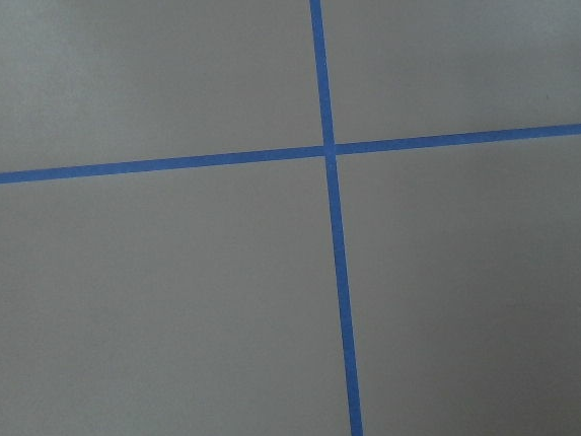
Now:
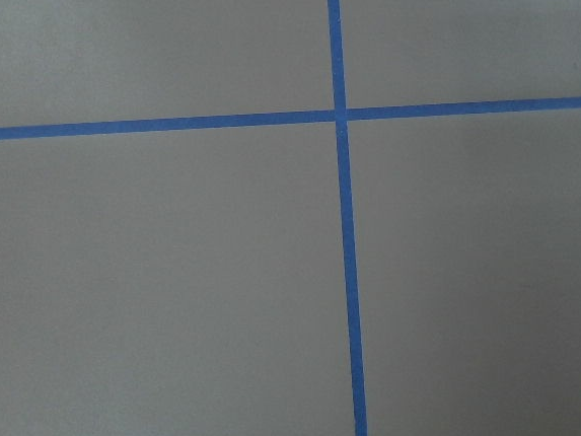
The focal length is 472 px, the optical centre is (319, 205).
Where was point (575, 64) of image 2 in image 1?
[547, 96]
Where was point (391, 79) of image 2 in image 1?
[376, 115]
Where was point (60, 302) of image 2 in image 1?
[68, 335]
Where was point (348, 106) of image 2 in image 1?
[336, 142]
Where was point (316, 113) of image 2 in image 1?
[307, 149]
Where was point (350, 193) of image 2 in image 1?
[340, 223]
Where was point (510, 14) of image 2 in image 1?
[484, 52]
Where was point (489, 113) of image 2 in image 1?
[468, 143]
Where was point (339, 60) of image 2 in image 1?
[326, 99]
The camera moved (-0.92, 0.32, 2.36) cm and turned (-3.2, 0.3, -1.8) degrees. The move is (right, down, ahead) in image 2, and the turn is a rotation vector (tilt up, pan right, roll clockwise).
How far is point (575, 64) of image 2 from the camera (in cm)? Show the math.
In image 1: (547, 96)
Lens distortion: small
Corrected for the turn = (547, 96) rotated by (3.2, -0.3, 1.8) degrees = (551, 75)
Parallax in x = 551 - 575 = -24 px
Pixels from centre = 551 - 319 = 232 px
Depth = (focal length * move right - pixels from centre * move ahead) / parallax = (472 * (-0.92) - 232 * 2.36) / (-24) = (-434.24 - 547.52) / (-24) = -981.76 / (-24) = 40.9 cm
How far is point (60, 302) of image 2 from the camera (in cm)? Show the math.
In image 1: (68, 335)
Lens distortion: small
Corrected for the turn = (68, 335) rotated by (3.2, -0.3, 1.8) degrees = (65, 300)
Parallax in x = 65 - 60 = 5 px, too small to triangulate
Depth by eye: about 38.2 cm
